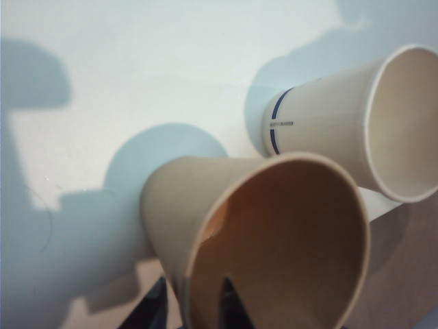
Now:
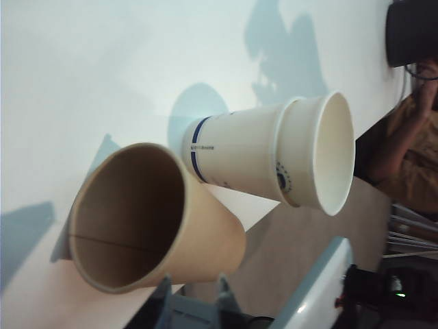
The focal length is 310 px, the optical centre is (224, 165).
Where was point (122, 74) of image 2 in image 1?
[191, 42]
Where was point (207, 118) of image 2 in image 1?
[288, 91]
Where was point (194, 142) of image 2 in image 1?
[273, 118]
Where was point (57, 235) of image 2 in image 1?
[119, 208]
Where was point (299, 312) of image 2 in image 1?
out of view
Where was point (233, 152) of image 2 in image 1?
[315, 127]
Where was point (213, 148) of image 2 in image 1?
[293, 123]
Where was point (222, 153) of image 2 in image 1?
[302, 130]
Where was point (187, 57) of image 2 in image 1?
[271, 21]
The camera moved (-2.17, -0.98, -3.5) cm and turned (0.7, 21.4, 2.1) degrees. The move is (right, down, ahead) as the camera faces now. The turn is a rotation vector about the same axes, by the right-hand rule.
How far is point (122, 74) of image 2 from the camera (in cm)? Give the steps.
In image 1: (191, 42)
Lens distortion: small
Without the rotation = (191, 42) rotated by (-0.7, -21.4, -2.1) degrees = (58, 35)
Parallax in x = 58 - 122 = -64 px
Pixels from centre = 58 - 224 = -166 px
Depth = (focal length * move right - pixels from centre * move ahead) / parallax = (310 * (-2.17) - (-166) * (-3.5)) / (-64) = (-672.7 - 581) / (-64) = -1253.7 / (-64) = 19.6 cm
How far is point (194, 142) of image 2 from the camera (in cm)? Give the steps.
In image 1: (273, 118)
Lens distortion: small
Without the rotation = (273, 118) rotated by (-0.7, -21.4, -2.1) degrees = (154, 122)
Parallax in x = 154 - 194 = -40 px
Pixels from centre = 154 - 224 = -70 px
Depth = (focal length * move right - pixels from centre * move ahead) / parallax = (310 * (-2.17) - (-70) * (-3.5)) / (-40) = (-672.7 - 245) / (-40) = -917.7 / (-40) = 22.9 cm
